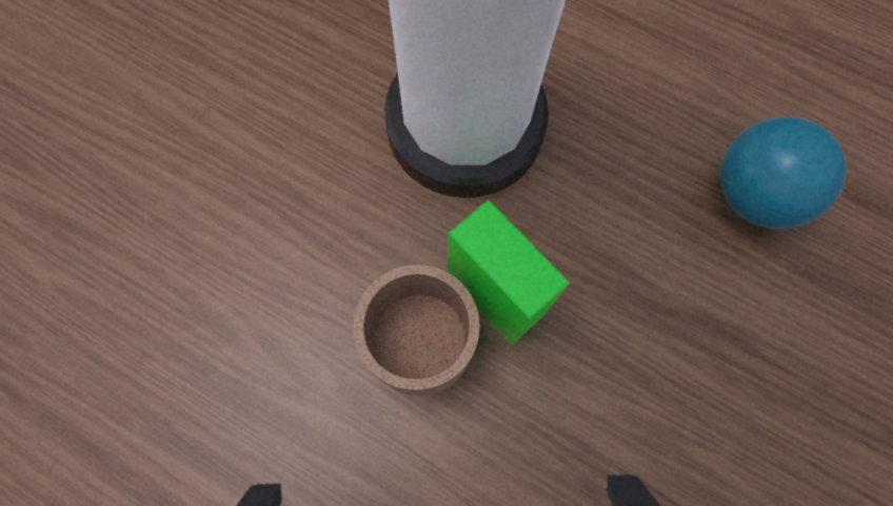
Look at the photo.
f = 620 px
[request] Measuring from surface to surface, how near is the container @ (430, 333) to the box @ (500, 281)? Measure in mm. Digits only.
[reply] 5
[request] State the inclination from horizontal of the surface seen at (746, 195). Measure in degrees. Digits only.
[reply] 77
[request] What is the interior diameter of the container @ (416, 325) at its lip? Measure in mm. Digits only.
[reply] 47
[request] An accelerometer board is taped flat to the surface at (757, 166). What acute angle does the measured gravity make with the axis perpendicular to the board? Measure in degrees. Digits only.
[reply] 50
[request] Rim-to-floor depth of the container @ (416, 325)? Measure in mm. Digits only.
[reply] 39
